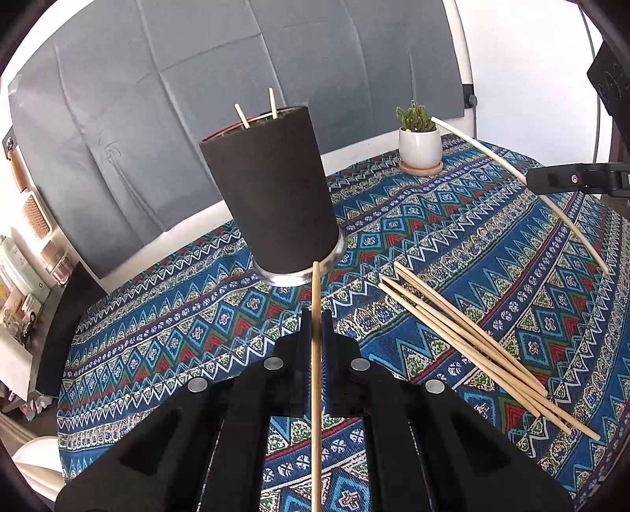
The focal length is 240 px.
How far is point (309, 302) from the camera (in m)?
0.232
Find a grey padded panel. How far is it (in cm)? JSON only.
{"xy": [236, 59], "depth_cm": 32.5}
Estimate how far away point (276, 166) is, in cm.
18.3
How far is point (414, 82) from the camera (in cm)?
48.0
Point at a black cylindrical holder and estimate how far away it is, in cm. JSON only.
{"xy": [275, 196], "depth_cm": 19.8}
